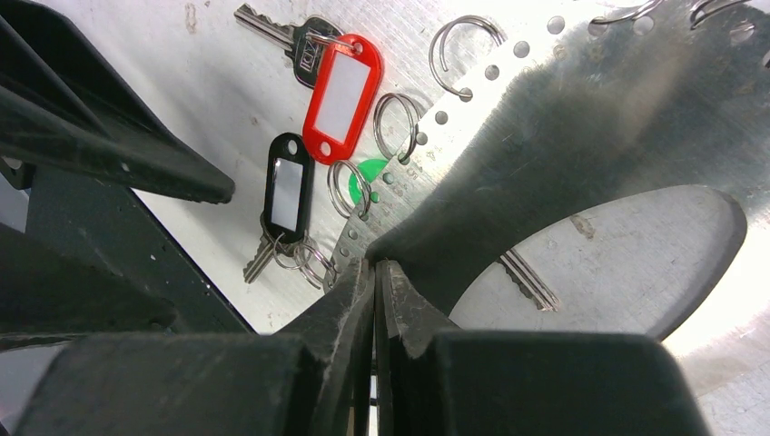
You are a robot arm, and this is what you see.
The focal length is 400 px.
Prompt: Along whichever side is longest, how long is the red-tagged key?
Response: about 4.8 cm

